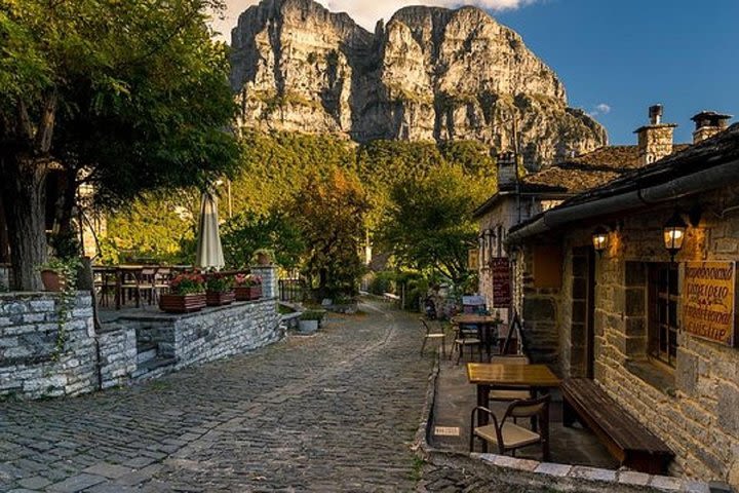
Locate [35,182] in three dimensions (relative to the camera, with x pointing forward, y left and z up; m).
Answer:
(7.62, 5.01, 0.96)

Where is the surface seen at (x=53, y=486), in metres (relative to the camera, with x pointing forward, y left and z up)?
(3.78, 2.35, -1.78)

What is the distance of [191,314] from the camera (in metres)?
9.36

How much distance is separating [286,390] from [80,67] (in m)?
5.62

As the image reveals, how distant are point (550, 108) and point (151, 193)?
62047 mm

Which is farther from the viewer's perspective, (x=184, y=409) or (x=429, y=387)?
(x=429, y=387)

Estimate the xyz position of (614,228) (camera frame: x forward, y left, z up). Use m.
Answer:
(5.26, -2.54, 0.19)

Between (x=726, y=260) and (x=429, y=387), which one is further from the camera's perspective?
(x=429, y=387)

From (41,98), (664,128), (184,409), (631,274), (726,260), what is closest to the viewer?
(726,260)

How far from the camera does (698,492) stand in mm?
2908

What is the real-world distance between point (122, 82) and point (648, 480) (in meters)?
7.94

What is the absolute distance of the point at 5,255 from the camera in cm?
1019

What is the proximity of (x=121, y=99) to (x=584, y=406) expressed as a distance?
7.80 meters

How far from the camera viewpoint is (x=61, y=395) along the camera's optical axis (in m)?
6.30

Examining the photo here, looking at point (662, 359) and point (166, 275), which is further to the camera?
point (166, 275)

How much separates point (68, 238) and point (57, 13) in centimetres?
512

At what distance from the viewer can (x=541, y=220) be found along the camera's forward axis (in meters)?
5.73

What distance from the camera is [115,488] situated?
3855mm

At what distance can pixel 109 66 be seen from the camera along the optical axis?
738cm

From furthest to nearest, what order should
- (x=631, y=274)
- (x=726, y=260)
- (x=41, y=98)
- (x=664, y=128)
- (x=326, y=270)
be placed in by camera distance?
(x=326, y=270)
(x=664, y=128)
(x=41, y=98)
(x=631, y=274)
(x=726, y=260)

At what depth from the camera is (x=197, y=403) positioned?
21.6 feet

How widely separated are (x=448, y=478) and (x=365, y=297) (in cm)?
3126

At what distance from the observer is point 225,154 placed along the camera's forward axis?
412 inches
